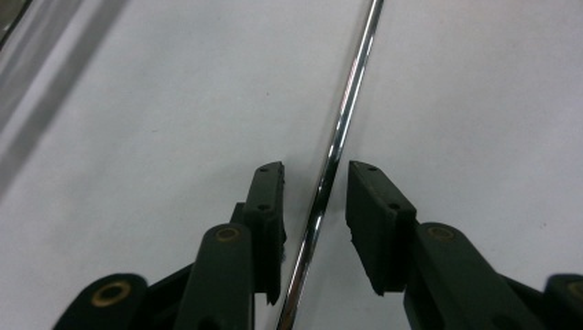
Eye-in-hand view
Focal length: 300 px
- Determine the additional camera distance of the thin metal rod at (343, 117) over the spot at (409, 278).
- Roughly 4.2 cm.
- Range to the spot at (217, 58)?
- Looks like 11.1 cm.
- Judging from the image, how far is the thin metal rod at (343, 117) from the spot at (117, 63)?
- roughly 8.6 cm
- Compute the norm of the vector from the spot at (413, 140) to the spot at (217, 58).
- Roughly 8.1 cm in a straight line.
